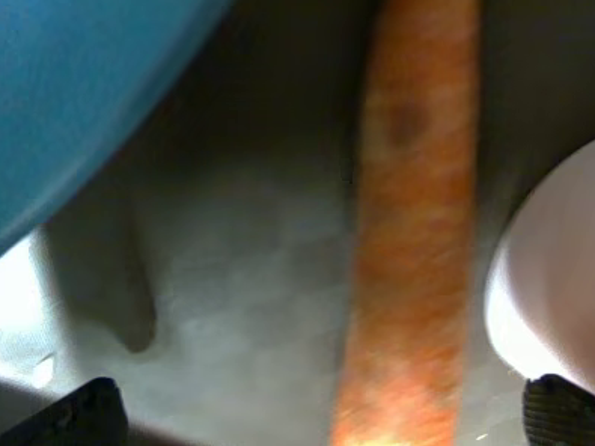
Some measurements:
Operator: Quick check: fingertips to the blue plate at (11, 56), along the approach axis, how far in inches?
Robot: 0.4
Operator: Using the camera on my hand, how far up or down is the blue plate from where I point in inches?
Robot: 2.5 up
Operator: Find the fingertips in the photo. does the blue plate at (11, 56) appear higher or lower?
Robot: higher
